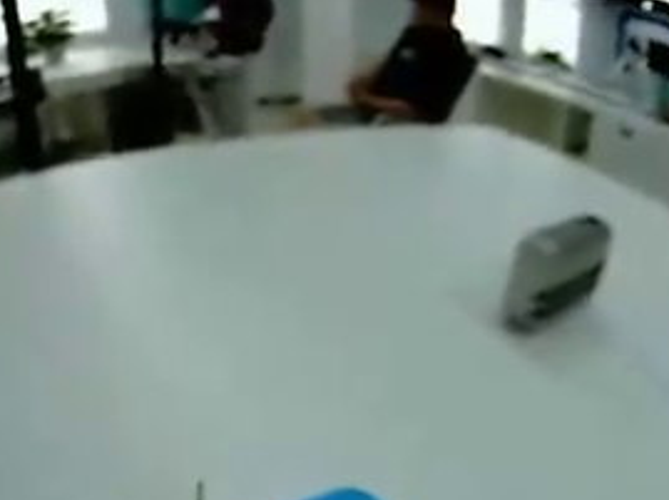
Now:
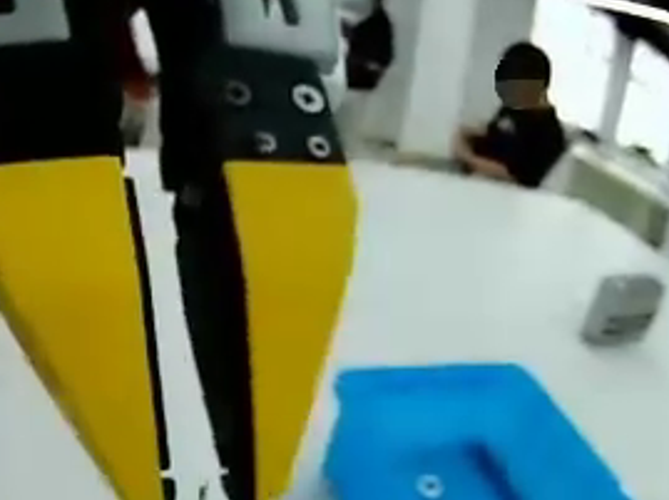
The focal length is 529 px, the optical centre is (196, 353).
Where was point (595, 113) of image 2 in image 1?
[494, 28]
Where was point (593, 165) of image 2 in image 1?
[502, 81]
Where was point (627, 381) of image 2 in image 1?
[575, 379]
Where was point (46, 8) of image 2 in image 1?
moved
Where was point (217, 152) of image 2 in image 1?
moved
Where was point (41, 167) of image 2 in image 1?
moved
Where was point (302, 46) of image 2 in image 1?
moved
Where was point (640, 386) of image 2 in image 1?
[593, 380]
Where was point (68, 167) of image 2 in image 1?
moved
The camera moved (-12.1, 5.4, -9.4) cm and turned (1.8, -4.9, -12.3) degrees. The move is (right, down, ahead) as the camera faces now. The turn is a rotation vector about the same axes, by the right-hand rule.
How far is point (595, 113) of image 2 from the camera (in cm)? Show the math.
In image 1: (494, 28)
Lens distortion: too large to triangulate
Depth by eye ≈ 400.7 cm
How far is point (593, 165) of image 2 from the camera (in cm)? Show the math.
In image 1: (502, 81)
Lens distortion: too large to triangulate
Depth by eye ≈ 245.0 cm
